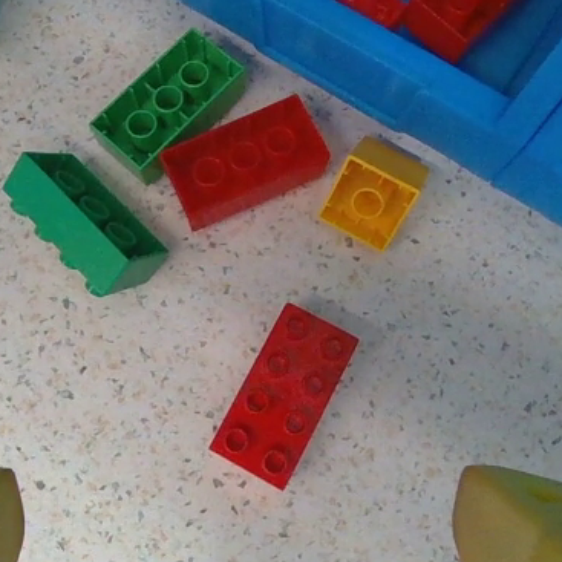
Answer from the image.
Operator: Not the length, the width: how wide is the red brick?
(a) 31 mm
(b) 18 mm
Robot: a
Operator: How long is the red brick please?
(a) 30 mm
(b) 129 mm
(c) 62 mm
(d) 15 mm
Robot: c
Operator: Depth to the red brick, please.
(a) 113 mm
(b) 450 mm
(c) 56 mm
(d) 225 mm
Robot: d
